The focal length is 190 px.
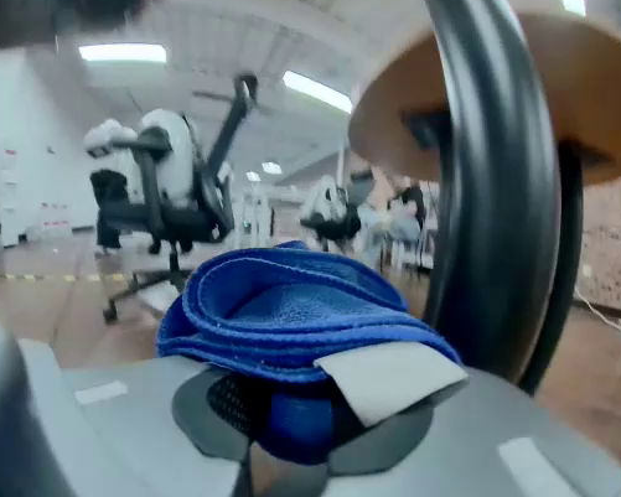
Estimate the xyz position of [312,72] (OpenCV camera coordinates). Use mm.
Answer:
(42, -2684, 2215)

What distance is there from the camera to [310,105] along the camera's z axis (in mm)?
2975

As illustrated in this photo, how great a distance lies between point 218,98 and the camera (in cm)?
254.4

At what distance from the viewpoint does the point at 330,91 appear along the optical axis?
6.736 ft

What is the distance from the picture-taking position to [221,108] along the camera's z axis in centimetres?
274.9

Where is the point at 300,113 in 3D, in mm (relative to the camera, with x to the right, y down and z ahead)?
(-193, -2653, 3195)

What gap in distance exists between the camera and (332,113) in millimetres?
3124

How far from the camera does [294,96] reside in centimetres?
274.1

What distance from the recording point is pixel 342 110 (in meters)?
3.011

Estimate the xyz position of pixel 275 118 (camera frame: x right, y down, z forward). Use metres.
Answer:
(-0.707, -2.654, 3.324)

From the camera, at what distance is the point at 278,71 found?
7.179 ft

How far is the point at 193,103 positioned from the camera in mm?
2514
